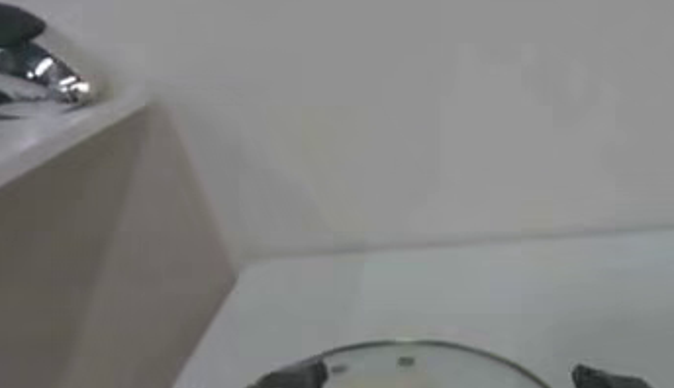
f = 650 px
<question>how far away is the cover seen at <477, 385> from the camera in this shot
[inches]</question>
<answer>18.8 inches</answer>
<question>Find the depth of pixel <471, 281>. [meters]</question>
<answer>0.630 meters</answer>
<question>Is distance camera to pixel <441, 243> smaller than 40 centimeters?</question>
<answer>no</answer>
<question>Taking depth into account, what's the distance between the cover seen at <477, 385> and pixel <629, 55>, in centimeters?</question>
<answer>36.3 centimeters</answer>
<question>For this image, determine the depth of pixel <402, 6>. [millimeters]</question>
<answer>635 millimeters</answer>
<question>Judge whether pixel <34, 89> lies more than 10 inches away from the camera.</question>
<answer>yes</answer>
